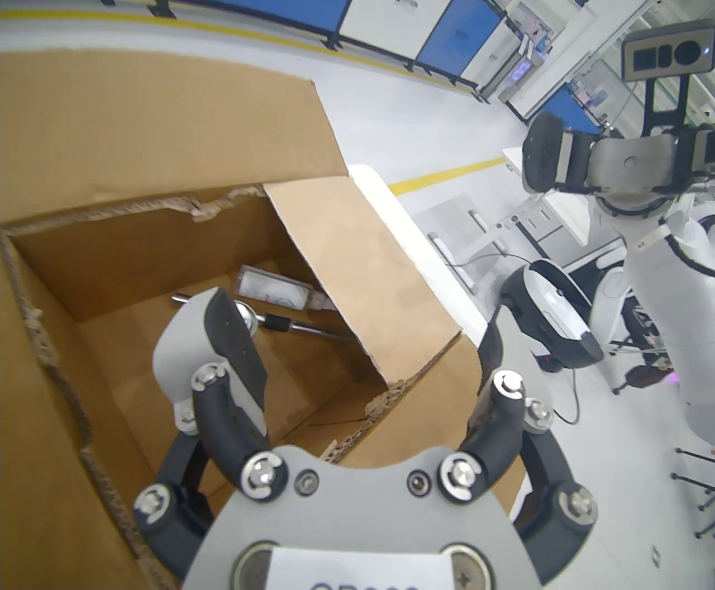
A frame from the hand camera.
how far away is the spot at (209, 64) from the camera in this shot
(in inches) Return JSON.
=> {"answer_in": 8.9}
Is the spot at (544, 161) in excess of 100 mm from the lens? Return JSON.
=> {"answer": true}
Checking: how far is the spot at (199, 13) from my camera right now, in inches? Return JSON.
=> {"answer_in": 62.4}
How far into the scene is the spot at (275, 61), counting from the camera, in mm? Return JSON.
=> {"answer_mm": 1762}
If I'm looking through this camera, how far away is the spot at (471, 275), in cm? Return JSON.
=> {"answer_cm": 179.7}
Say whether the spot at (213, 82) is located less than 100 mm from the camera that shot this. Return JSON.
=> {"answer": false}
